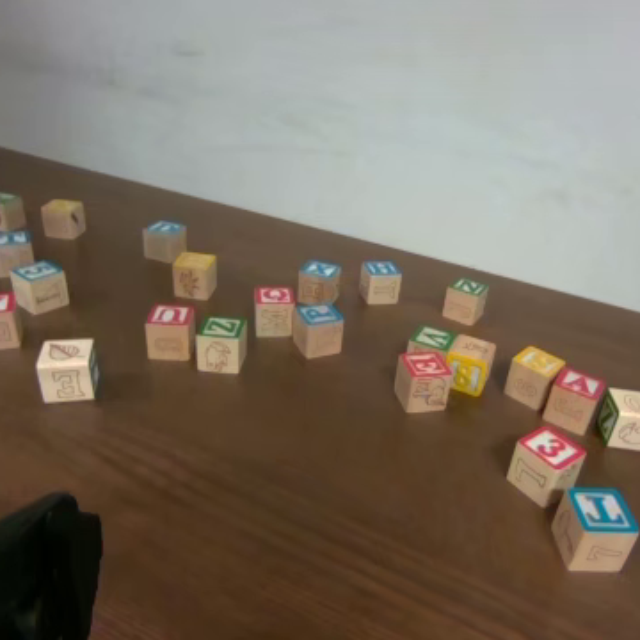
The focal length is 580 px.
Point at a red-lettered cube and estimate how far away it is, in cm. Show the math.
Position in the image: (424, 376)
Opposite edges: (424, 352), (424, 411)
Size in pixels = 411 - 352 = 59 px
True size ~ 4.1 cm
Depth = focal length * true size / size in pixels = 580 * 4.1 / 59 = 40.3 cm
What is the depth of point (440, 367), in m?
0.400
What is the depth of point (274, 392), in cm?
40.7
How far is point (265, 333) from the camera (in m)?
0.468
